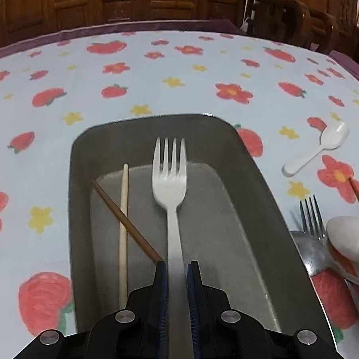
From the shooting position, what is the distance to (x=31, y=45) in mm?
786

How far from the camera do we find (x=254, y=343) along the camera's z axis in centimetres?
5.9

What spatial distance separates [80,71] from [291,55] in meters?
0.48

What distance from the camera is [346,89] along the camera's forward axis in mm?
436

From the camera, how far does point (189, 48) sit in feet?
1.44

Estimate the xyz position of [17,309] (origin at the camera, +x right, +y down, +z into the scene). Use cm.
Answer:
(-11.8, 9.0, 13.1)

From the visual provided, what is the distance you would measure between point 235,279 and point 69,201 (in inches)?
4.82

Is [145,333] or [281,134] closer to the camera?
[145,333]

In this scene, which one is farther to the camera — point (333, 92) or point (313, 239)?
point (333, 92)

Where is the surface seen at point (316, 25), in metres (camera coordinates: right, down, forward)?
(0.558, -0.662, 0.758)

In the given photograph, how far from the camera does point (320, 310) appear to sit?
0.10 meters

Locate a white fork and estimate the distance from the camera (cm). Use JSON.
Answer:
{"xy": [171, 184], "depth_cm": 17.5}

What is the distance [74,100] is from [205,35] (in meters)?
0.38

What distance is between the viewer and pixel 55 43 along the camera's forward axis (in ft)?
1.52

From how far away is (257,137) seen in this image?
0.27 meters

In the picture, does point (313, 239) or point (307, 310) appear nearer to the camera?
point (307, 310)

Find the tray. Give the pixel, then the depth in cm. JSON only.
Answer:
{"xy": [263, 212], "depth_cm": 15.7}

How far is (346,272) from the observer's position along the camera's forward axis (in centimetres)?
16.1

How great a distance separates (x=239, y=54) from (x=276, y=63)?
0.08 m
